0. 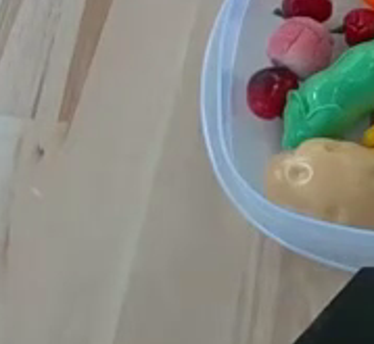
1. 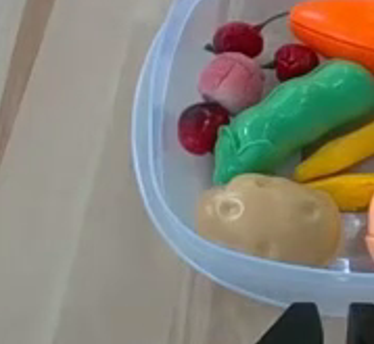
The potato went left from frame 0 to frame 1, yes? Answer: Yes.
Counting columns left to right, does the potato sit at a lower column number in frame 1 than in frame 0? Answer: Yes.
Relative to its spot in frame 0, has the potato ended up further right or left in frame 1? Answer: Left.
